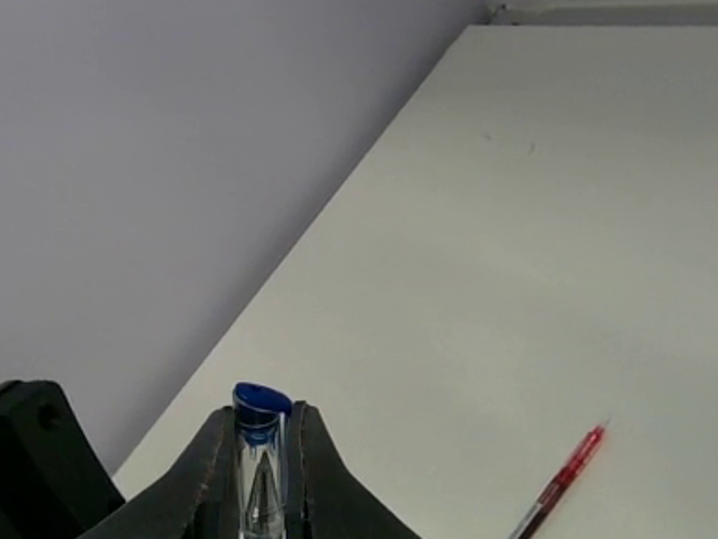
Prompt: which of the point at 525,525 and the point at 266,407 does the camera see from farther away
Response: point at 525,525

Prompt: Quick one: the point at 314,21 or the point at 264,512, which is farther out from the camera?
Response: point at 314,21

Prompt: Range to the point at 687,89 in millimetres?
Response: 569

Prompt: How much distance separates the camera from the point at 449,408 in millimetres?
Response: 500

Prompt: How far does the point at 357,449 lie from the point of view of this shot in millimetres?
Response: 521

